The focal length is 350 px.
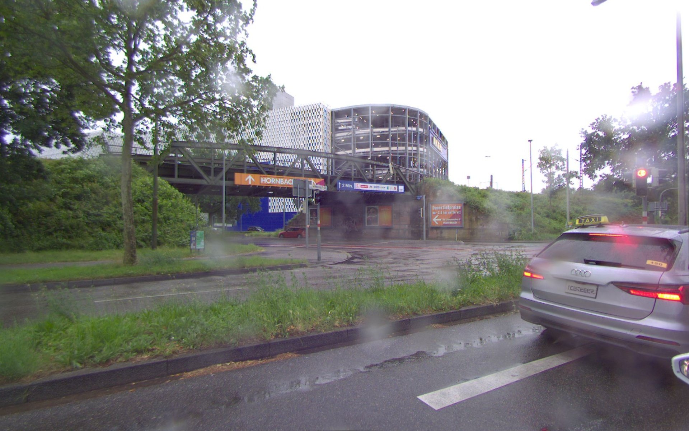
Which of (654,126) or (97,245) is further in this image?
(654,126)

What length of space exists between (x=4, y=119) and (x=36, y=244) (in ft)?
20.1

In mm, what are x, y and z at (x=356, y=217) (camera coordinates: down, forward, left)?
(-37, 45358, -1169)

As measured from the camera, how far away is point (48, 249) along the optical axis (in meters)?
18.1

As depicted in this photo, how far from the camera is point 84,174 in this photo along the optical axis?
24115 mm

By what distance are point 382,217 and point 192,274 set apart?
3387cm

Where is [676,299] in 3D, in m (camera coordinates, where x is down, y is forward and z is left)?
(1.44, 6.54, -6.09)

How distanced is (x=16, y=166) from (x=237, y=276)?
12.2 meters

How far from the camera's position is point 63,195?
22.3 m

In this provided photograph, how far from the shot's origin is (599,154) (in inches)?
2069

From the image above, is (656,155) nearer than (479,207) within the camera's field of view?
No

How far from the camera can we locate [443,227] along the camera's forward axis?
40.7m

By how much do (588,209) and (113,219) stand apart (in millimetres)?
58501

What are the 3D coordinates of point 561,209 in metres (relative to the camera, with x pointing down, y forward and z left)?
(-1.09, 48.77, -29.58)

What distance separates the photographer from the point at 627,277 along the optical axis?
3456 millimetres

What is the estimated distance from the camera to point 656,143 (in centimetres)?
4813

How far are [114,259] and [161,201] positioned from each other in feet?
43.4

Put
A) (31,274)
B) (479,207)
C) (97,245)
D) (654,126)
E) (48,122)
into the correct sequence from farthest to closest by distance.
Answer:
1. (654,126)
2. (479,207)
3. (97,245)
4. (48,122)
5. (31,274)

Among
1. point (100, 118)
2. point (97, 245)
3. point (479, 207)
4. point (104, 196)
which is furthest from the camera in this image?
point (479, 207)

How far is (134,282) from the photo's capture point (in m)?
10.2

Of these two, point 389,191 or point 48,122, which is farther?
point 389,191

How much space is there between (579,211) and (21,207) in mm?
59802

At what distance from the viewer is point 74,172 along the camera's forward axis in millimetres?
23643
